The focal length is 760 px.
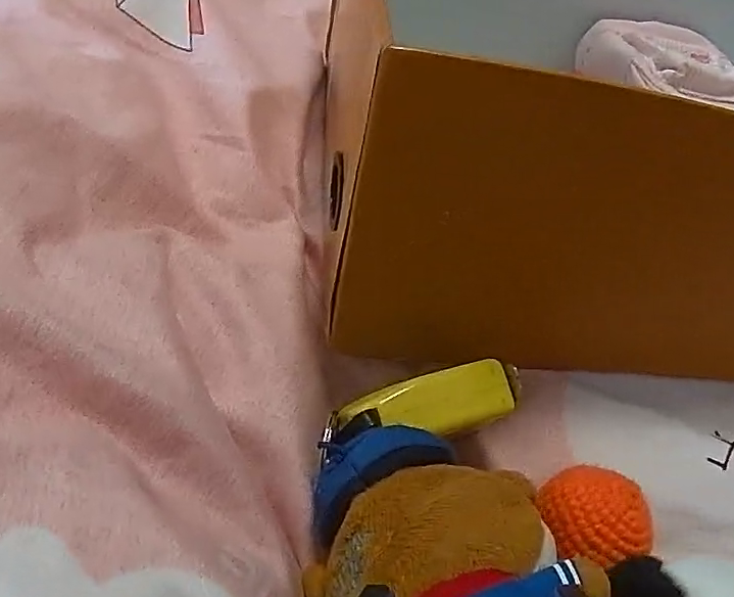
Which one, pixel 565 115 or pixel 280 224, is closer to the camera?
pixel 565 115

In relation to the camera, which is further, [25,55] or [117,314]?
[25,55]

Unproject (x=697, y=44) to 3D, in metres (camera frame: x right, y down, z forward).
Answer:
(0.177, -0.148, 0.379)

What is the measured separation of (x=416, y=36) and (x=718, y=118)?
0.758 feet

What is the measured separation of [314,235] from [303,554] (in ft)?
0.43

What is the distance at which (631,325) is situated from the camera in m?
0.25

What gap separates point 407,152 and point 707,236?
0.10 m

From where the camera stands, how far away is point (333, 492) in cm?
21.0

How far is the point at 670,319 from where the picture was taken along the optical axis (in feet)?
0.81

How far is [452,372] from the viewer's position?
238mm

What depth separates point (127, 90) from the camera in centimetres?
28.4

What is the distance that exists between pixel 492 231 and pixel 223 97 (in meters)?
0.16

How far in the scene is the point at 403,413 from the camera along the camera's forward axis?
0.23 meters

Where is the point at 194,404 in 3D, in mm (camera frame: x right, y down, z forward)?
(-47, 27, 202)

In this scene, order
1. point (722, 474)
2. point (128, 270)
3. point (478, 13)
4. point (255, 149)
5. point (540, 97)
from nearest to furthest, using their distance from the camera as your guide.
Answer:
point (540, 97)
point (128, 270)
point (722, 474)
point (255, 149)
point (478, 13)

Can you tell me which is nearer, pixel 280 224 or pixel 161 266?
pixel 161 266

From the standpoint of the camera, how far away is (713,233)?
0.713 ft

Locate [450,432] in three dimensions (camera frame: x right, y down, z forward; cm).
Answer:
(2.6, 4.1, 23.1)

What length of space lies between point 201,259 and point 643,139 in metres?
0.15

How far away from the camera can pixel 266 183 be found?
30.3 centimetres

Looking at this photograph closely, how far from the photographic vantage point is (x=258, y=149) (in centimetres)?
31.0

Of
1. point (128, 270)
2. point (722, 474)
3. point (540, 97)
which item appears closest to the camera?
point (540, 97)

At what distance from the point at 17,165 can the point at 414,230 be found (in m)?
0.12
